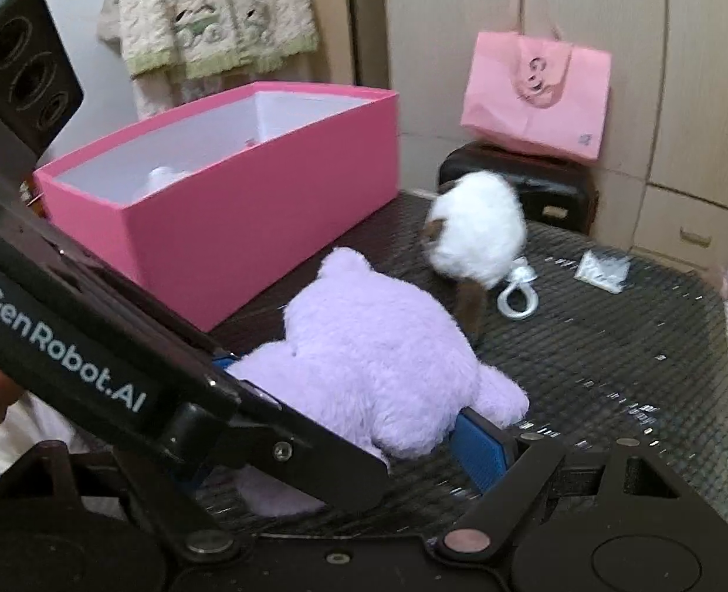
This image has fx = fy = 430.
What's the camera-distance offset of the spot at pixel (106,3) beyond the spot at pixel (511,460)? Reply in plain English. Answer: Compared with the spot at pixel (511,460), the spot at pixel (106,3) is farther from the lens by 99.9 cm.
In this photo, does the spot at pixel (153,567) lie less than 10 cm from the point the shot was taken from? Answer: yes
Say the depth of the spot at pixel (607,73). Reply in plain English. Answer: In this image, the depth of the spot at pixel (607,73) is roughly 73.7 cm.
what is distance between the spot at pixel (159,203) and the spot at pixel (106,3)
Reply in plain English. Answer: The straight-line distance between the spot at pixel (159,203) and the spot at pixel (106,3) is 154.7 cm.
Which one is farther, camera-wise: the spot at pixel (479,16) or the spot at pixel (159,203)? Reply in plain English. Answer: Between the spot at pixel (479,16) and the spot at pixel (159,203), the more distant from the lens is the spot at pixel (479,16).
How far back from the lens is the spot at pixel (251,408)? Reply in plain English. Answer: In this image, the depth of the spot at pixel (251,408) is roughly 9.1 cm.
